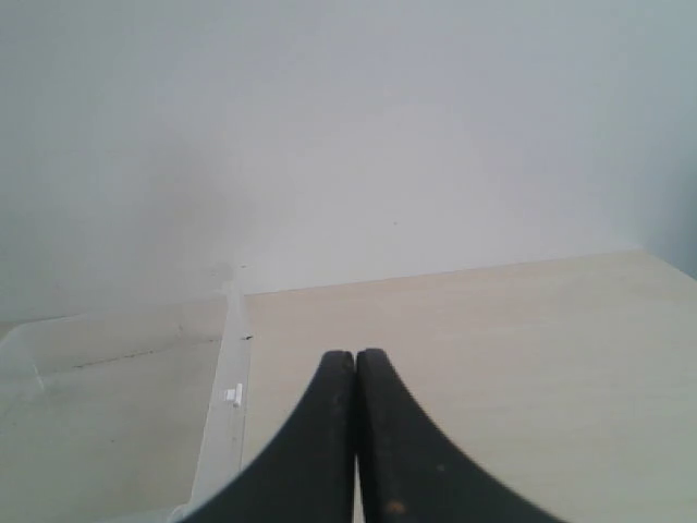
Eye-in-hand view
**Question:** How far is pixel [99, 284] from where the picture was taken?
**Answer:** ~26.7 in.

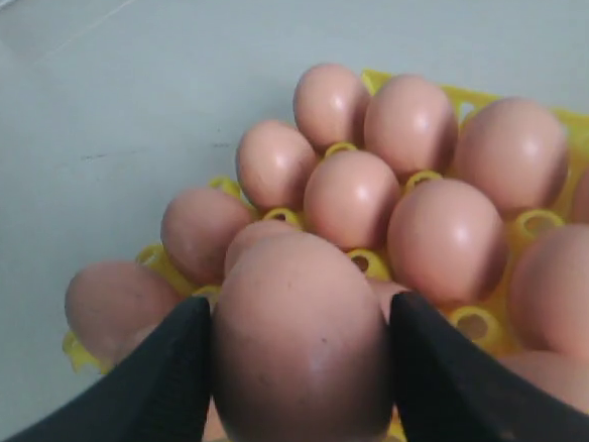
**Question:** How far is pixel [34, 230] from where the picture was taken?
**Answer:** ~14.8 in.

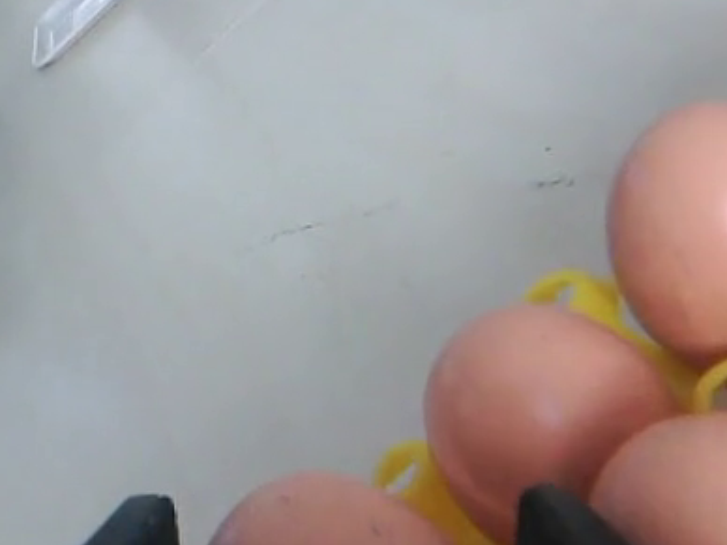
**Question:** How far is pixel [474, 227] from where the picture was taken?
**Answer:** ~12.1 in.

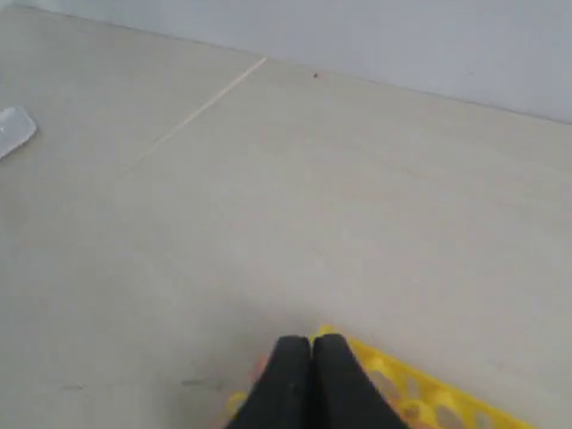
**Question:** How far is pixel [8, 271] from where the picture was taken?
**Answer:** ~26.5 in.

